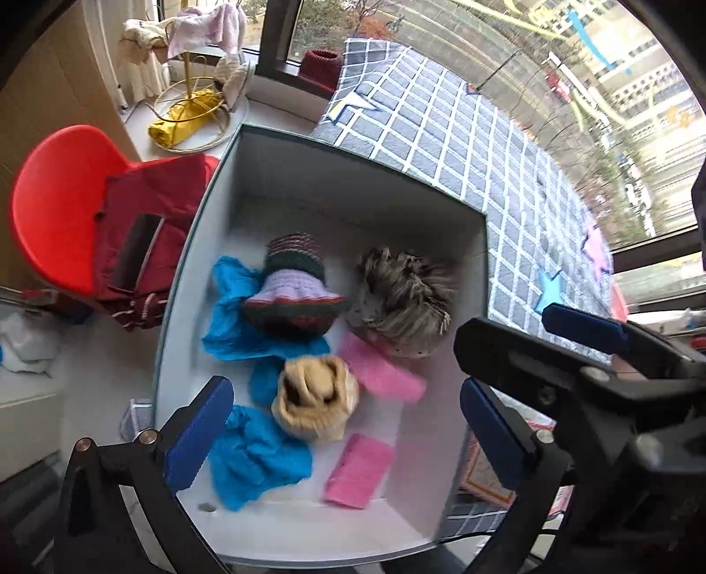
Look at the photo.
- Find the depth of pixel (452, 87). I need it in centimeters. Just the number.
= 35.9
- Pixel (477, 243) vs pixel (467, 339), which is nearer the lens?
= pixel (467, 339)
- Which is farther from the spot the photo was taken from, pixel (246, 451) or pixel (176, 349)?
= pixel (246, 451)
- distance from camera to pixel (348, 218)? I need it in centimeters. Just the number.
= 24.8
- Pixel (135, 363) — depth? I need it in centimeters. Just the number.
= 61.4
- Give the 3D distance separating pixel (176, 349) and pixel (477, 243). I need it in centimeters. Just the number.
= 23.2
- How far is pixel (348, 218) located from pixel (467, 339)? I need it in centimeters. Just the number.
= 19.2
